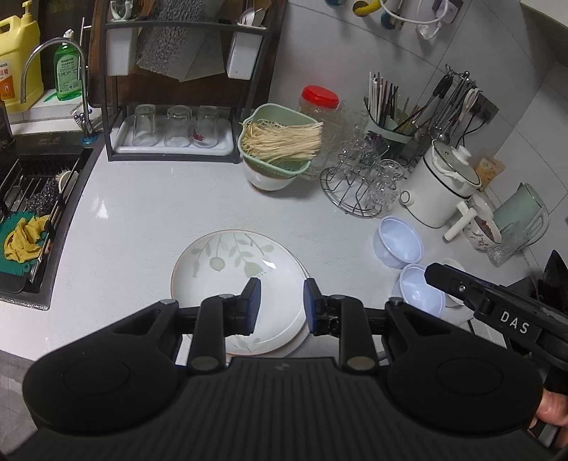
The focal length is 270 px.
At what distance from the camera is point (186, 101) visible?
500mm

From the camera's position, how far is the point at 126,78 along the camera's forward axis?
422 millimetres

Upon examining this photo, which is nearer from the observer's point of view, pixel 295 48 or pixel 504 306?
pixel 504 306

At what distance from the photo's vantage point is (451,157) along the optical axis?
540 mm

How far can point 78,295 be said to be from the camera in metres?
0.286

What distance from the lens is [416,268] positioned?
1.538 feet

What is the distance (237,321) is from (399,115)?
2.365ft

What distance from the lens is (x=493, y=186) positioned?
950 mm

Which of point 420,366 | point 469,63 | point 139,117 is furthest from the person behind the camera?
point 469,63

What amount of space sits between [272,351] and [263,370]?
1.005 feet

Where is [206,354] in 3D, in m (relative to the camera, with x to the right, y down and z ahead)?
(-0.021, 0.036, 0.065)

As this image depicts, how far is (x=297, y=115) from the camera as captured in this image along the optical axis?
0.488m

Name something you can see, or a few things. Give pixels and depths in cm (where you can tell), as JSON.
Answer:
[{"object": "leaf-patterned plate", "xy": [227, 273], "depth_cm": 38.1}, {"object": "sink", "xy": [32, 213]}, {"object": "white tabletop", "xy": [142, 220], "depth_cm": 40.3}]

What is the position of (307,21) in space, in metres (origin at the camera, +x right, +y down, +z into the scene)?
(0.055, -0.454, 0.471)

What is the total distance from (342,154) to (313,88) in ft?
0.570

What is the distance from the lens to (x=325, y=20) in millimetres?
473

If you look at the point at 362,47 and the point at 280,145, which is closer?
the point at 280,145

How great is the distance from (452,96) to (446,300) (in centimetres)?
56.4
